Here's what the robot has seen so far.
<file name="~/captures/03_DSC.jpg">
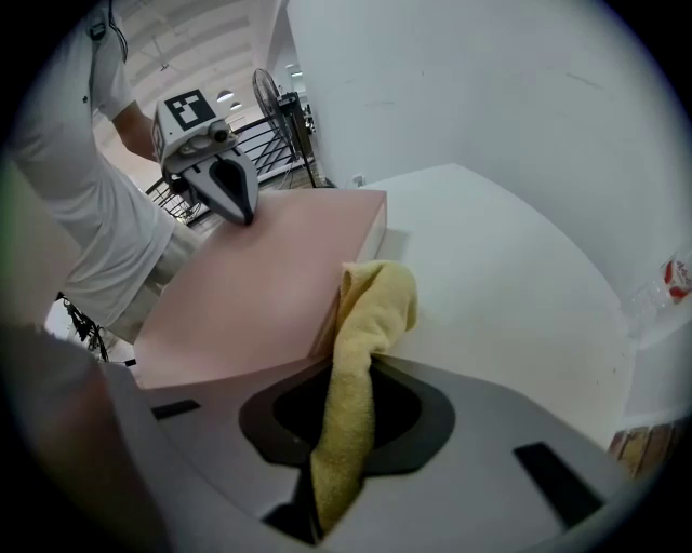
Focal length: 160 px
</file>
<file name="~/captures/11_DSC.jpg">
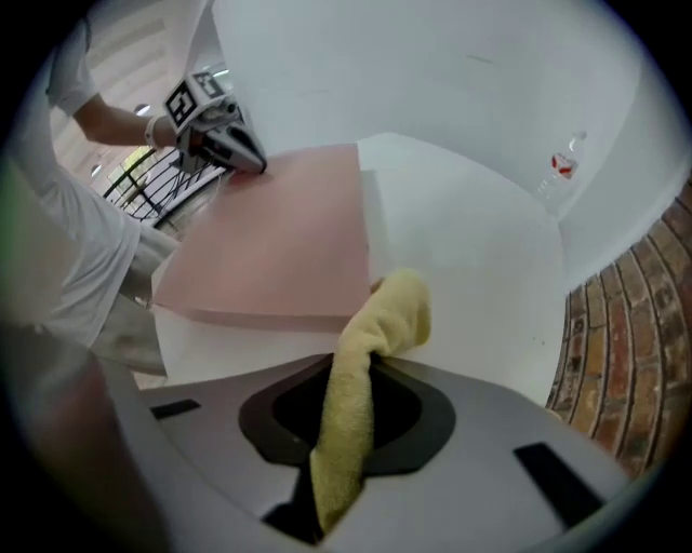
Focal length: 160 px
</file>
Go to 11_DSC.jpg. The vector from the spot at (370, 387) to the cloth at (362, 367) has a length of 12 millimetres.
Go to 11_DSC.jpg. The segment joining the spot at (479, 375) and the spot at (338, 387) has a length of 150 millimetres.
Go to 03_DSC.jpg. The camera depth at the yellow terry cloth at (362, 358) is 83 millimetres.
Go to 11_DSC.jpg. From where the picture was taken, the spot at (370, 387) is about 78 millimetres away.
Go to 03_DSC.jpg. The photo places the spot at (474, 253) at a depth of 182 millimetres.
